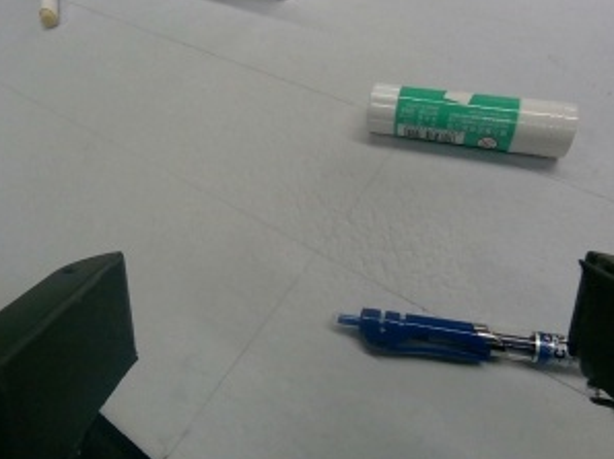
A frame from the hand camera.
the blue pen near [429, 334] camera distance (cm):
17.8
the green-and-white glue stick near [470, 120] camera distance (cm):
21.7
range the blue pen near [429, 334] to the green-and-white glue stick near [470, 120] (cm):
10.8
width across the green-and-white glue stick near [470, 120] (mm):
26
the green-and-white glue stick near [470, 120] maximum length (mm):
99
